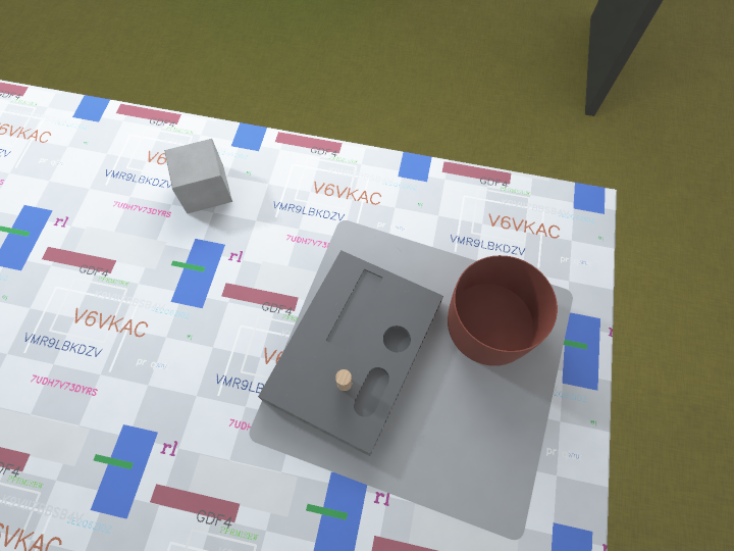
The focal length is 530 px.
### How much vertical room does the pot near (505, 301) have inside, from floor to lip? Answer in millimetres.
67

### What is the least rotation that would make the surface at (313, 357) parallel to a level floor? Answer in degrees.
0

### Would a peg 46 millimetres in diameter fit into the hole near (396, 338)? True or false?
false

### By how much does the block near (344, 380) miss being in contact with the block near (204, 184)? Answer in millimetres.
158

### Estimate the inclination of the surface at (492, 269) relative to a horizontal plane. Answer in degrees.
87

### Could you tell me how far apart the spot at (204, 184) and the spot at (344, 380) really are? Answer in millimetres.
282

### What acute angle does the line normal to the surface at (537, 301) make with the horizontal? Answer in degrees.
3

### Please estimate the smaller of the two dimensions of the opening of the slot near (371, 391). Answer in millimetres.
23

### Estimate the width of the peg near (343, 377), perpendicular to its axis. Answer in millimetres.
16

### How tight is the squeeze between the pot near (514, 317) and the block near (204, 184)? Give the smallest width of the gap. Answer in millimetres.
295

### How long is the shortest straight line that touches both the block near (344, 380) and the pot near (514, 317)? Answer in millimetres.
9

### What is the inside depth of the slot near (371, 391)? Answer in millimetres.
7

